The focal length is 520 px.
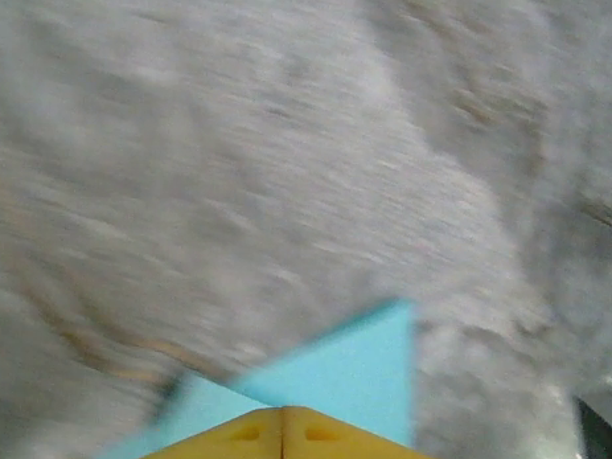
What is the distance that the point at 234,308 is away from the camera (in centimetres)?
11.7

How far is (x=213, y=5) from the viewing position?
0.102 metres

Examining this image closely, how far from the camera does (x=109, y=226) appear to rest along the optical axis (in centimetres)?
9.4

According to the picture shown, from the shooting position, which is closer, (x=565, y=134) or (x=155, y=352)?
(x=155, y=352)

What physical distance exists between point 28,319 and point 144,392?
30 mm

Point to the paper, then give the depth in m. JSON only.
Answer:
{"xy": [352, 372], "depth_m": 0.148}

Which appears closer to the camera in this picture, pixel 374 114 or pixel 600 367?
pixel 374 114

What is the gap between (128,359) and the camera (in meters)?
0.101

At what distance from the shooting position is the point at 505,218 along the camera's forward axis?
7.78 inches

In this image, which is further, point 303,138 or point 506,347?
point 506,347

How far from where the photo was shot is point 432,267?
0.170 meters

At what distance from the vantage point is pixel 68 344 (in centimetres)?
9.2

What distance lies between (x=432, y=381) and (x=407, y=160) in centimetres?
7.9

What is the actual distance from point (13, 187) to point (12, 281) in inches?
0.63

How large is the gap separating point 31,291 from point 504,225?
6.49 inches

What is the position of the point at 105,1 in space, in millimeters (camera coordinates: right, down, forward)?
(-35, -39, 88)

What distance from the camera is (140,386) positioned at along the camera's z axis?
0.104m

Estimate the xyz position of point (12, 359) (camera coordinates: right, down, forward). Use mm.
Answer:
(-51, 22, 86)
